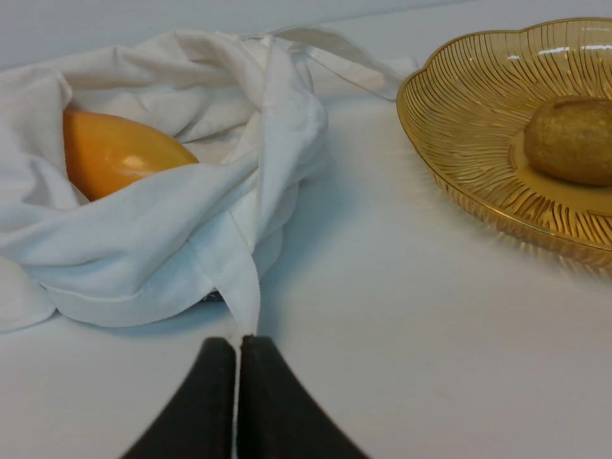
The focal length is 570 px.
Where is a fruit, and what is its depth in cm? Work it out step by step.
Pixel: (577, 129)
Opposite edges: (577, 96), (577, 182)
Size in pixels = 182 - 96 = 86 px
True size: about 4.9 cm
Depth = focal length * true size / size in pixels = 570 * 4.9 / 86 = 32.5 cm
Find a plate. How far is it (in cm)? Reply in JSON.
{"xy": [470, 99], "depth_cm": 40.6}
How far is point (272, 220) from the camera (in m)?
0.28
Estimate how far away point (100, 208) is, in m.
0.25
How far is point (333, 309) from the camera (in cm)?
29.7
